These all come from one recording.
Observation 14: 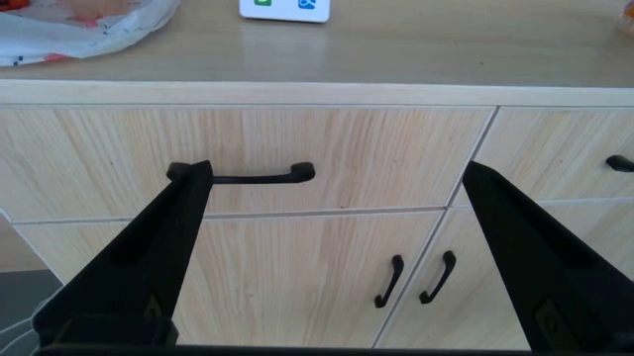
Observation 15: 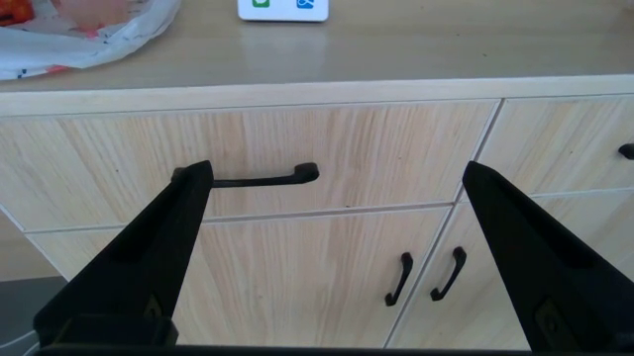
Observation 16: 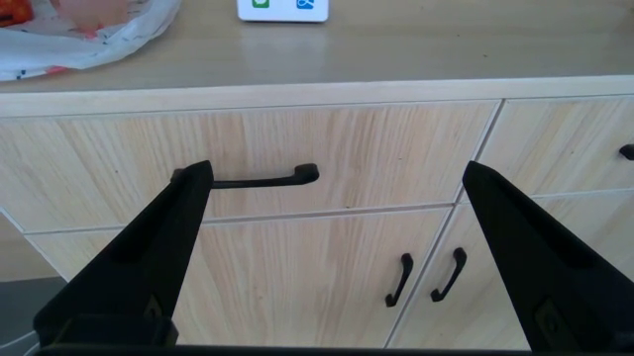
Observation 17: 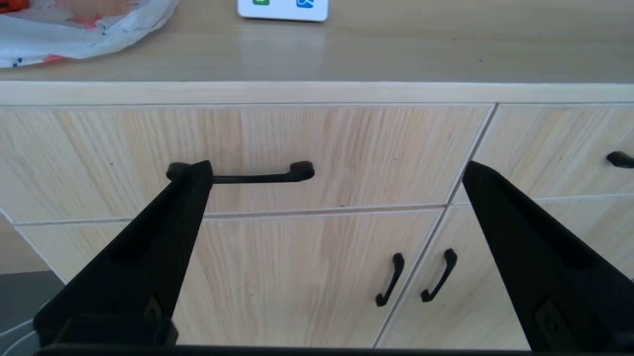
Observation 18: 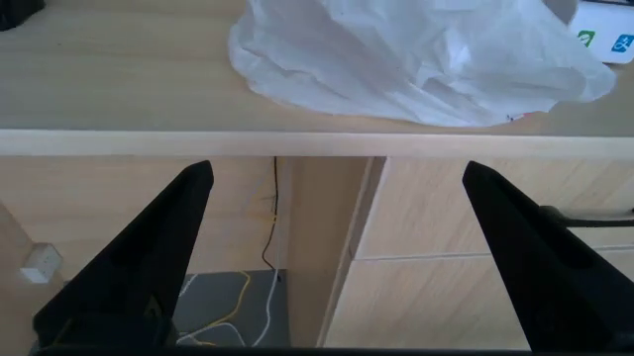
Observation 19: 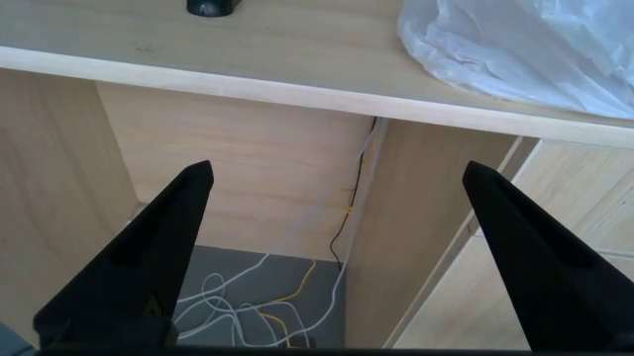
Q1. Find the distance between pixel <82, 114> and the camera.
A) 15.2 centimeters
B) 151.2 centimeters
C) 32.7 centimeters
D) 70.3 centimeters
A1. D

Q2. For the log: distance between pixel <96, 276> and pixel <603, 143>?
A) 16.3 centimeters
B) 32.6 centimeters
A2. B

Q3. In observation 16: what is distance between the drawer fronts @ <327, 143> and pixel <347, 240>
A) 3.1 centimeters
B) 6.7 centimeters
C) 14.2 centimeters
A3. C

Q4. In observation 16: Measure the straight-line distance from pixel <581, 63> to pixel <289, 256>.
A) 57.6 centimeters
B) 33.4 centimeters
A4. B

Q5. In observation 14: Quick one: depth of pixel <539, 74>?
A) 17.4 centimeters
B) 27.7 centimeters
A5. B

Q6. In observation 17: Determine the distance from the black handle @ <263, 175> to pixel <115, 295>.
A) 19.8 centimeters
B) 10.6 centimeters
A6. A

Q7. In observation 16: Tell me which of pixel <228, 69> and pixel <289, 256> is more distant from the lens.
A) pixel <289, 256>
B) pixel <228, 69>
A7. A

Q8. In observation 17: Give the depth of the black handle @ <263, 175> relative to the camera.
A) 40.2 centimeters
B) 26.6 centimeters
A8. B

